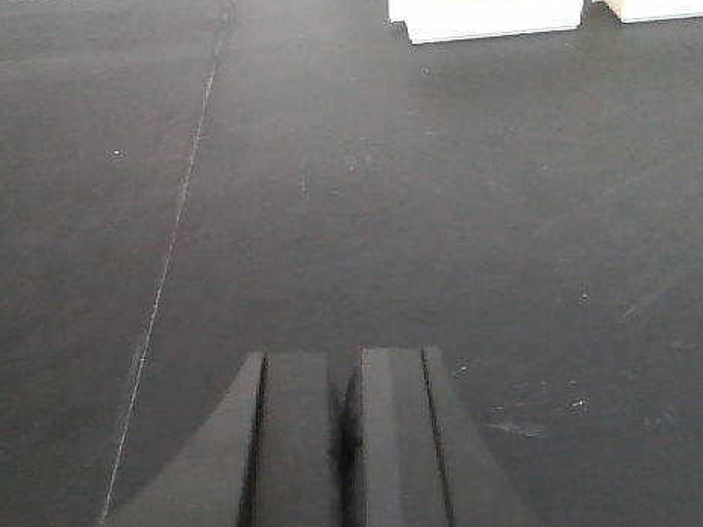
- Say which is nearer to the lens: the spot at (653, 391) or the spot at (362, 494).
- The spot at (362, 494) is in front.
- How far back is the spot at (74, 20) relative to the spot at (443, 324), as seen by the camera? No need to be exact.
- The gap is 13 inches.
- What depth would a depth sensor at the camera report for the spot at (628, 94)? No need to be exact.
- The depth is 19 inches.
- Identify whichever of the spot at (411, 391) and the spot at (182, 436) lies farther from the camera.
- I'd go with the spot at (182, 436).
